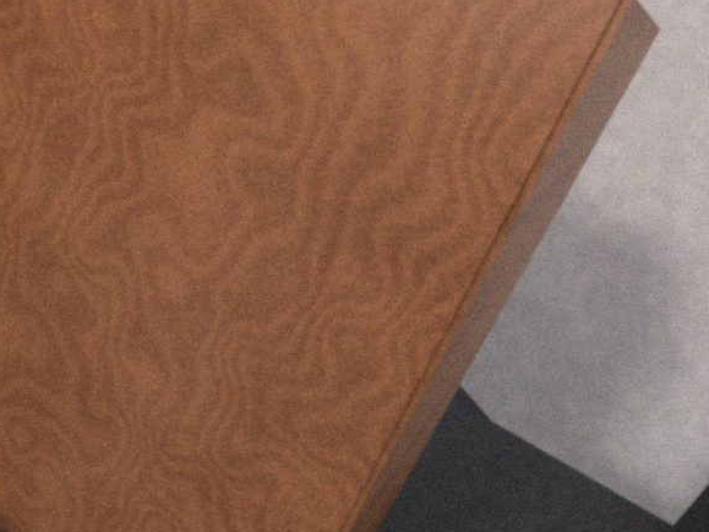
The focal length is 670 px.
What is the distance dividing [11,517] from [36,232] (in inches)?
8.32

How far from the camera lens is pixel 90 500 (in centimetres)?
39.6

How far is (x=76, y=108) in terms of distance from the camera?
31.7cm

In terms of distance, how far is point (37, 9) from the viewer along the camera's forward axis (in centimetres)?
31.0

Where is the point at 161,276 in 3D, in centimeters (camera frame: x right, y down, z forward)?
(-9.5, 0.5, 32.4)

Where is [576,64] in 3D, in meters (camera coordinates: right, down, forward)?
(0.072, -0.066, 0.224)

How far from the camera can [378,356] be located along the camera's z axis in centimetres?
28.5

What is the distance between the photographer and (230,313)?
12.28 inches

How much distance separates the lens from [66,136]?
324mm

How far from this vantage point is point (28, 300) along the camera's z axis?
14.56 inches

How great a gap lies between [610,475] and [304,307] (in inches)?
88.37

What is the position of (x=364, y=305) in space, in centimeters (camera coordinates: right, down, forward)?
(0.4, 1.7, 28.1)

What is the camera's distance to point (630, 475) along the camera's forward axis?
2206 millimetres

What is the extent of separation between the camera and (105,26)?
0.973ft
